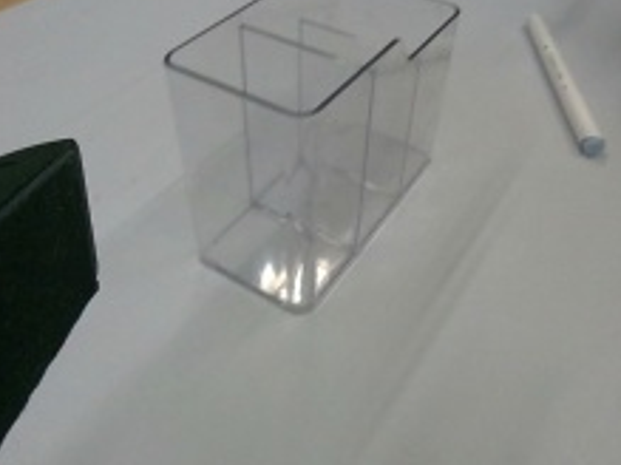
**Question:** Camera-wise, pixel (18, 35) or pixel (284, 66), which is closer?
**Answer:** pixel (284, 66)

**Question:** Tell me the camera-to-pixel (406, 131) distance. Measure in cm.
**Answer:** 27.3

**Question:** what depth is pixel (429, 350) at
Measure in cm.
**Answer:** 25.1

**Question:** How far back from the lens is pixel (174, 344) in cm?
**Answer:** 25.4

